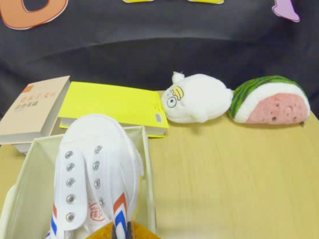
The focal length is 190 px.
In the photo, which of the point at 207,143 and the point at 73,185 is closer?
the point at 73,185

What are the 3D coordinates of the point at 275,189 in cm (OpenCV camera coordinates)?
(29.0, 17.0, 34.9)

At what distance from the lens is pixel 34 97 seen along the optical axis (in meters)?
0.438

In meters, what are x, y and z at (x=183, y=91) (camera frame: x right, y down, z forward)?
(0.063, -0.082, 0.464)

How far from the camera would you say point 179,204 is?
1.083ft

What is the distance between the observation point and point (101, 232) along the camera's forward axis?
0.101m

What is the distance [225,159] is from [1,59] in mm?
867

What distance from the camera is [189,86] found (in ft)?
1.521

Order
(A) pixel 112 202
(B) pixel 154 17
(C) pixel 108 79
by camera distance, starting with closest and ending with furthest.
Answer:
(A) pixel 112 202 → (B) pixel 154 17 → (C) pixel 108 79

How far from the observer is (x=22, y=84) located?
60.4 centimetres

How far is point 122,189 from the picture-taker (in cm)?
13.3

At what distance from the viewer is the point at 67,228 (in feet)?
0.337

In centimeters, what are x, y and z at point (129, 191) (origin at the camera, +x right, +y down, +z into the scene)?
(-2.2, 6.5, 13.5)

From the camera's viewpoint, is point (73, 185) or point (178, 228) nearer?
point (73, 185)

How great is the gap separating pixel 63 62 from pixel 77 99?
0.914 feet

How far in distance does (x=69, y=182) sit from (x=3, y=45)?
2.369ft

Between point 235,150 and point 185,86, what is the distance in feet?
0.730

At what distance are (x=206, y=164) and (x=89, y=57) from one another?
21.37 inches

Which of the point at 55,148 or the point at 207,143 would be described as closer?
the point at 55,148

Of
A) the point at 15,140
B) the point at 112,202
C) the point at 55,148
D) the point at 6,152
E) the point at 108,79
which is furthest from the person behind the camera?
the point at 108,79

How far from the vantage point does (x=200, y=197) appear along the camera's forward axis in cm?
34.2

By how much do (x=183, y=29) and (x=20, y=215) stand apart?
702mm

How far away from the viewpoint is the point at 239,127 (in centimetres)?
51.1
